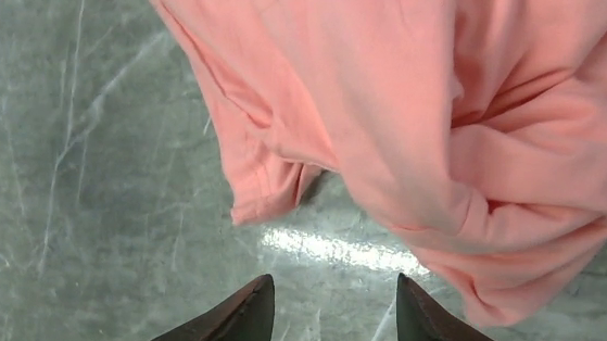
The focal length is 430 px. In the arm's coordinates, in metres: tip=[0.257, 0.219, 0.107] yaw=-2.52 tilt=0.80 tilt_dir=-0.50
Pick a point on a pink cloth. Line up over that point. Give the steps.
Pink cloth: at (485, 111)
Where the gripper would land: (404, 245)
Offset right in the image: about 0.039 m
Offset up in the image: about 0.065 m
Image right, in the arm's axes = (cos(yaw), sin(yaw)) = (cos(-2.52), sin(-2.52)) = (-0.813, -0.582)
Image up, in the arm's axes = (-sin(yaw), cos(yaw)) = (0.582, -0.813)
Move = offset right * image right + offset up * image up = 0.039 * (-0.813, -0.582) + 0.065 * (0.582, -0.813) = (0.006, -0.076) m
New position = tip + move = (0.257, 0.219) + (0.006, -0.076) = (0.263, 0.143) m
Distance to move = sqrt(0.006^2 + (-0.076)^2) = 0.076 m
Lined up before the move (within 0.02 m)? 0.076 >= 0.02, so no
